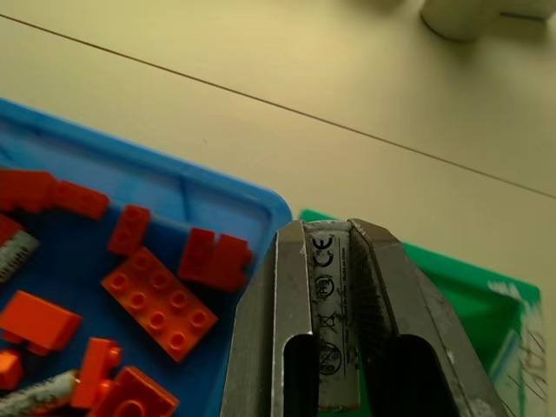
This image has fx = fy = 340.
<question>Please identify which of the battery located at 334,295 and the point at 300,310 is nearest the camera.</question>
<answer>point at 300,310</answer>
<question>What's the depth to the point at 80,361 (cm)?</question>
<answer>17.7</answer>
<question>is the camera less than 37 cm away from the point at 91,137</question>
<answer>Yes</answer>
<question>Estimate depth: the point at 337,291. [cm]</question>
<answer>8.9</answer>
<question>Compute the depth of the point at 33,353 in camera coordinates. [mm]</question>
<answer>176</answer>
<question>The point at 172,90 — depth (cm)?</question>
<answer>27.0</answer>
